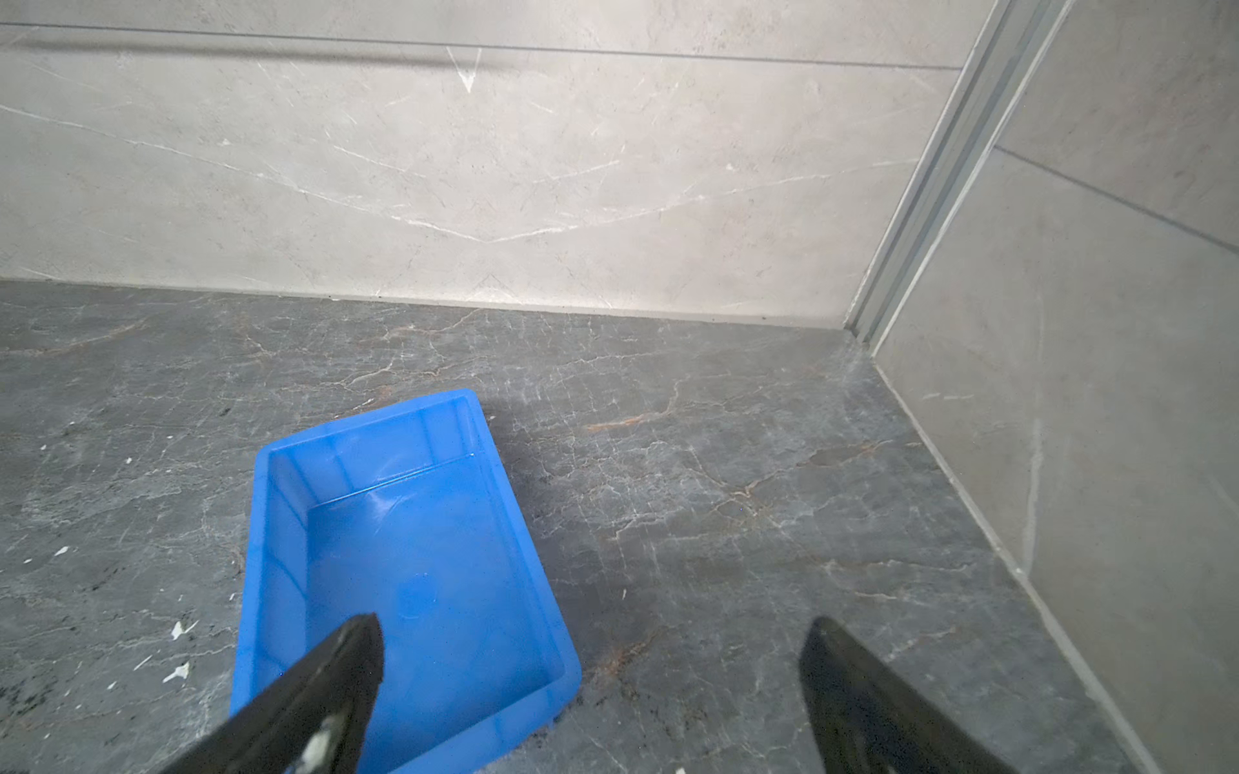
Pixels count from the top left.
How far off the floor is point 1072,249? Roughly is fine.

5 inches

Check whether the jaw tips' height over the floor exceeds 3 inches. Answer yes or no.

yes

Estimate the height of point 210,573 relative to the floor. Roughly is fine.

0 inches

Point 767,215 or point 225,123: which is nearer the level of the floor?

point 767,215

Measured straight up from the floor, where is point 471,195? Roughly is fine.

4 inches

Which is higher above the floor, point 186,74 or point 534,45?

point 534,45

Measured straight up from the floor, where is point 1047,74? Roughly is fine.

9 inches

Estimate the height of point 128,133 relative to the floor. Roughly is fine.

6 inches

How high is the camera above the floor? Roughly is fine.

11 inches

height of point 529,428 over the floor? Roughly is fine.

0 inches

